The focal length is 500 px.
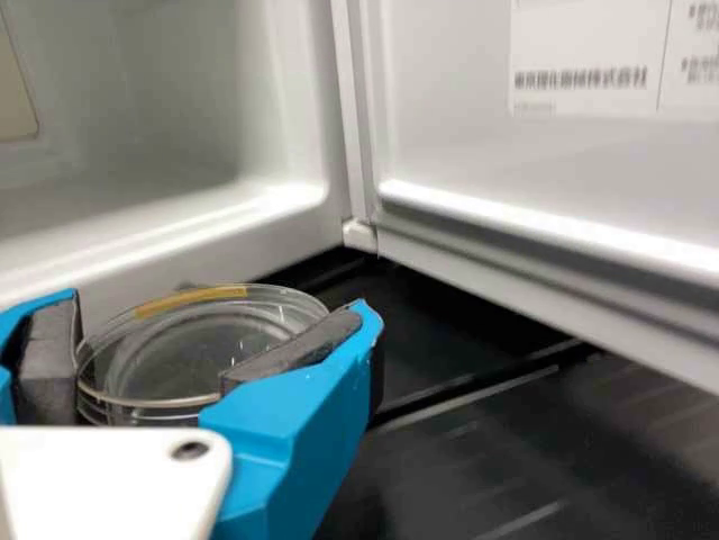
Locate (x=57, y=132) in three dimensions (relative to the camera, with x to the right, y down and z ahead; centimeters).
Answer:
(-26.1, -12.1, 44.5)

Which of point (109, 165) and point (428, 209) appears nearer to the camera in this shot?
point (428, 209)

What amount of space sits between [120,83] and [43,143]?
0.086 m

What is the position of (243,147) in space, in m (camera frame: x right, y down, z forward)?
(-0.083, -0.091, 0.374)

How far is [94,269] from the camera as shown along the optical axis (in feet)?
0.801

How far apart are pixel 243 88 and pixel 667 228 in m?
0.278

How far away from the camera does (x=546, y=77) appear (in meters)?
0.185

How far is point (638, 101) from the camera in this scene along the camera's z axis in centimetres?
16.1

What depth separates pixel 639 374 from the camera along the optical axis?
236 millimetres

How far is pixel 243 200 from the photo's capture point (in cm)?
33.7

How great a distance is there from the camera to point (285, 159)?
0.338 meters

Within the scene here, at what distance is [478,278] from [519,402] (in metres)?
0.061

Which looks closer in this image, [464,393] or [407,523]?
[407,523]

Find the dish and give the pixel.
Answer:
(170, 362)

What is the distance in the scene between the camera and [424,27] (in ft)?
0.751

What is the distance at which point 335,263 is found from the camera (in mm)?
333

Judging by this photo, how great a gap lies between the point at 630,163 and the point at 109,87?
1.467 feet

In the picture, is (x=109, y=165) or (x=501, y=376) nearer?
(x=501, y=376)
